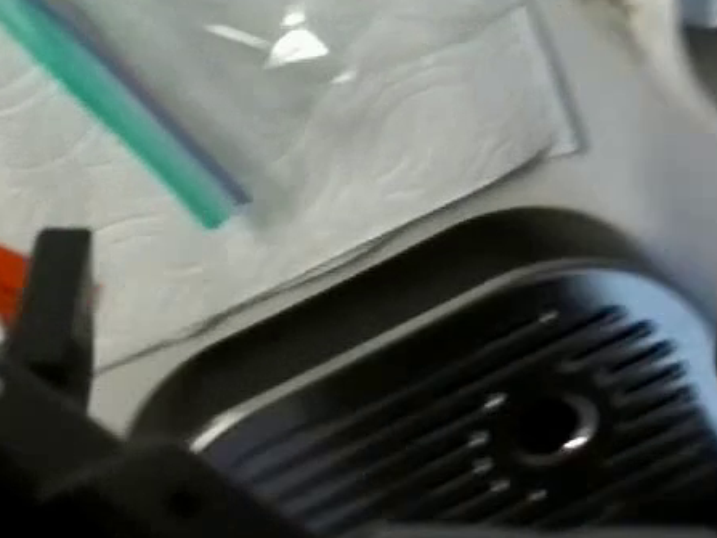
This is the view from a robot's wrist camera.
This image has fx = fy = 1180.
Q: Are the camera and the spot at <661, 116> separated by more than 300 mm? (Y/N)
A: Y
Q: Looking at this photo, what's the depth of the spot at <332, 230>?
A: about 367 mm
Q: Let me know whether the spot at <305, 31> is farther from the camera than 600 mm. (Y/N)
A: N
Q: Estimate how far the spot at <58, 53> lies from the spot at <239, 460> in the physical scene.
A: about 136 mm
